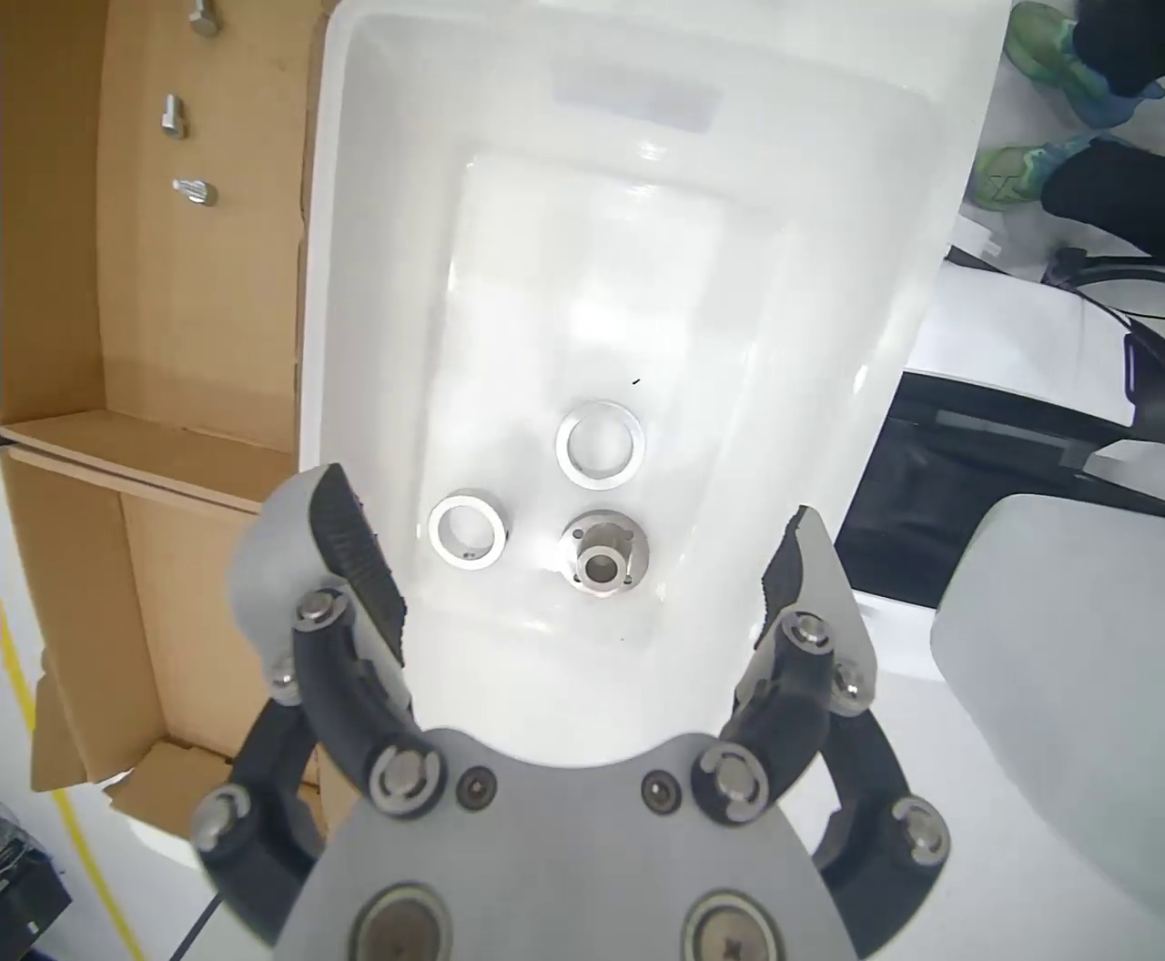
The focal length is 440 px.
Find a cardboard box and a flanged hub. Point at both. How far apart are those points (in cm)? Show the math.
Cardboard box: at (182, 298), depth ≈ 26.0 cm
Flanged hub: at (628, 550), depth ≈ 25.4 cm
Difference in the image plane ≈ 31.9 cm
Depth difference = 26.0 - 25.4 = 0.6 cm
Distance = √(difference in the image plane² + depth difference²) = √(31.9² + 0.6²) = 31.9 cm
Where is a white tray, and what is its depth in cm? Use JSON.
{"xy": [381, 228], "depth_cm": 23.3}
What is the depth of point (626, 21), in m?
0.194
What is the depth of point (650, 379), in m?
0.241
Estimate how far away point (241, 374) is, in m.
0.271
